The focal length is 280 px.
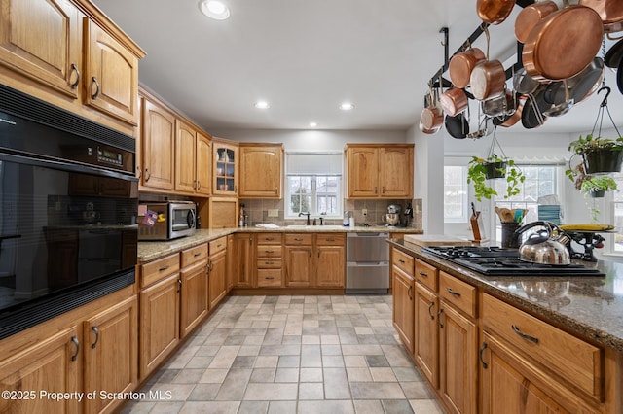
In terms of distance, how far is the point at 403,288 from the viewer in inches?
86.9

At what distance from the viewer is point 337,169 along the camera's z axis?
179 inches

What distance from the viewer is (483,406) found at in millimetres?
1182

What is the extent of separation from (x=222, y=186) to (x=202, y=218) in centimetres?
52

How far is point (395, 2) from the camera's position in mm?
1681

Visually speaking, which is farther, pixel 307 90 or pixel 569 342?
pixel 307 90

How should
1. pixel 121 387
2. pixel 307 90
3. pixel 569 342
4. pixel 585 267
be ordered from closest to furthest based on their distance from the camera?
pixel 569 342 < pixel 585 267 < pixel 121 387 < pixel 307 90

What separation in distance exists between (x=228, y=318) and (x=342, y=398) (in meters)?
1.68

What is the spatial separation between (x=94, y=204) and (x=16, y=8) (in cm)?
77

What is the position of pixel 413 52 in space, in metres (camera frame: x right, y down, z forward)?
(0.81, -1.23, 2.23)

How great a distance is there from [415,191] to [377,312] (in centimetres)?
186

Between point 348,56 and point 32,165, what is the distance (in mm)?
2119

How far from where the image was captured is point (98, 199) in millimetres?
1355

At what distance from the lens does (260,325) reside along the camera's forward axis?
2848 millimetres

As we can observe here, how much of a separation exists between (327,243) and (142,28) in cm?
290

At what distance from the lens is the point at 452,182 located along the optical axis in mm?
4820

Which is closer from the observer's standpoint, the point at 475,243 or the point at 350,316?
the point at 475,243

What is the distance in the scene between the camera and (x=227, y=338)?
255cm

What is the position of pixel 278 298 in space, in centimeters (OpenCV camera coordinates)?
(-43, 122, 371)

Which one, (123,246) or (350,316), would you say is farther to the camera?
(350,316)

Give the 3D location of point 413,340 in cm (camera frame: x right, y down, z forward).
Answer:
(73, 95, 200)

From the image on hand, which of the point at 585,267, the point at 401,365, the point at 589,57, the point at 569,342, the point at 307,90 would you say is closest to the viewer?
the point at 569,342

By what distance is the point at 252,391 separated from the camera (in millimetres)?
1818
